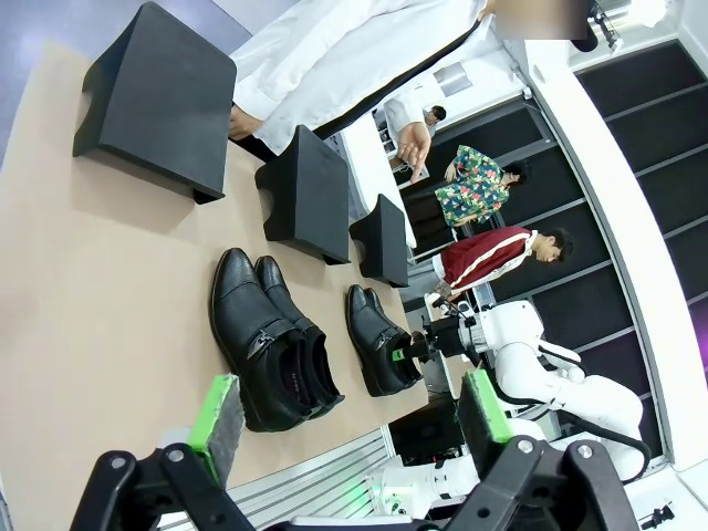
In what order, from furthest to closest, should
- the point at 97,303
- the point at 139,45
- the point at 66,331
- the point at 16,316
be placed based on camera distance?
the point at 139,45, the point at 97,303, the point at 66,331, the point at 16,316

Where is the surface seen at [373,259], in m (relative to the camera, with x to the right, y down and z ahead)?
(0.056, -0.034, 1.108)

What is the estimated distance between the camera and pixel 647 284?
3.555 meters

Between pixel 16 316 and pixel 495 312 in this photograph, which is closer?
pixel 16 316

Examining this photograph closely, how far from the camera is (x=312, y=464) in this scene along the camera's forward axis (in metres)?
0.819

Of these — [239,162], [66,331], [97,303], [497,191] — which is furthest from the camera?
[497,191]

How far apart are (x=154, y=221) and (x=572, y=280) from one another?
187.46 inches

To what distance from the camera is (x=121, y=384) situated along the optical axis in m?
0.364

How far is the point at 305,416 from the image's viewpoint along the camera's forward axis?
1.646 feet

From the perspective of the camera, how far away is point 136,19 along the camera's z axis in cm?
40.6

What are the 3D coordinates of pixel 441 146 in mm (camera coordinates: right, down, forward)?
(1278, -1803, 5501)

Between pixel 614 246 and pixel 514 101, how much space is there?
249.9cm

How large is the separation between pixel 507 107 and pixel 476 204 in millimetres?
2824

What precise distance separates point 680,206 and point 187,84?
16.343 ft

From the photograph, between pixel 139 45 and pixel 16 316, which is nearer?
pixel 16 316

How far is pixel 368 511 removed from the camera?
92.2cm

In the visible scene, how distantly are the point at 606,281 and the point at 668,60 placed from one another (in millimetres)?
3227

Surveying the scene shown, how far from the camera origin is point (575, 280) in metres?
4.259

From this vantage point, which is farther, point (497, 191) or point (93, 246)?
point (497, 191)

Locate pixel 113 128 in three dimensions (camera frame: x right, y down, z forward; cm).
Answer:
(-27.1, -16.1, 37.7)

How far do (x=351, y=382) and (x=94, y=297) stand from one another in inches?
22.32

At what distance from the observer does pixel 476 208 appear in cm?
319.7

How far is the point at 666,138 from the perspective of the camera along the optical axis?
359.0 centimetres
